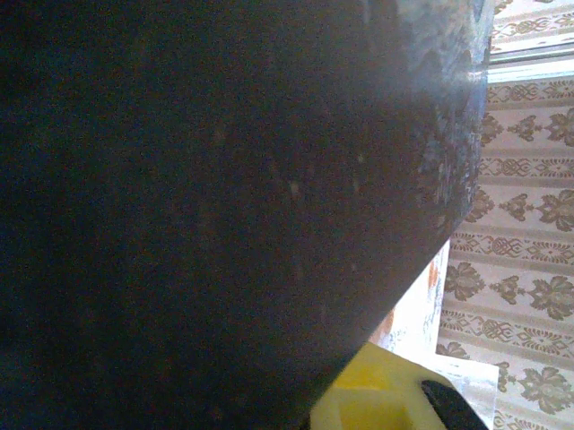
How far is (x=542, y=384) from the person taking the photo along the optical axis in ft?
1.738

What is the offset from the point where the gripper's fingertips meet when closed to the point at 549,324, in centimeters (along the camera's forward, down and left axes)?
(44.5, 13.6, -40.3)

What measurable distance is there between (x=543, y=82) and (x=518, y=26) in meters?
0.118

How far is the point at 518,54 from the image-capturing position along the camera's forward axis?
60.3cm

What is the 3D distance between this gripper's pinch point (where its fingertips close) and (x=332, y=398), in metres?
0.036

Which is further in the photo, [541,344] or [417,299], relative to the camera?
[541,344]

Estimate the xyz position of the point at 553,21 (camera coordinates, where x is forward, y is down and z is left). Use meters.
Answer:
(0.531, -0.298, -0.404)

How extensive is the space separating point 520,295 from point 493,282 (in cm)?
4.2

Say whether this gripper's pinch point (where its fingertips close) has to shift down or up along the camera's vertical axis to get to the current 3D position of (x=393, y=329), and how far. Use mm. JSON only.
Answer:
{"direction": "down", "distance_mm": 75}

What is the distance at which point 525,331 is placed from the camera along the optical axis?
0.553 meters

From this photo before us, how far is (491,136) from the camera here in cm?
63.5

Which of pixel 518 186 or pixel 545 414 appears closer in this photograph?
pixel 545 414

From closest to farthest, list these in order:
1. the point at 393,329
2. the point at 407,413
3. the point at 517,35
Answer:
the point at 407,413, the point at 393,329, the point at 517,35

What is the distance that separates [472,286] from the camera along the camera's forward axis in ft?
1.984

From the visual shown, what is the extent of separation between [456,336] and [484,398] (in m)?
0.186

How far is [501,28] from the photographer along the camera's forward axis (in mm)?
564

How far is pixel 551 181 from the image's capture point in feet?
1.883

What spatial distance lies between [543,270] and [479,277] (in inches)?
3.65

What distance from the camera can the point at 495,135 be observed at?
24.88 inches

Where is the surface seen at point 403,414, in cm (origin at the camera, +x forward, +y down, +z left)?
(5.7, 3.3, -1.9)

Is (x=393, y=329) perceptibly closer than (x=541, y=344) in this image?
Yes

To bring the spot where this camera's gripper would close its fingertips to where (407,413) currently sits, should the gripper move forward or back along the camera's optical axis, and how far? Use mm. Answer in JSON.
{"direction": "back", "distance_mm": 37}

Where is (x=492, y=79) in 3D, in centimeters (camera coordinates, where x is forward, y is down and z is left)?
(64.4, -25.4, -37.8)

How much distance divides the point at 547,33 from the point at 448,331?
1.698 ft

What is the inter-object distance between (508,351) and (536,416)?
0.094 meters

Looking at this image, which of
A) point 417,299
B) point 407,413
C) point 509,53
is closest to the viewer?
point 407,413

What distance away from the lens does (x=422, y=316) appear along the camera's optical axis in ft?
1.489
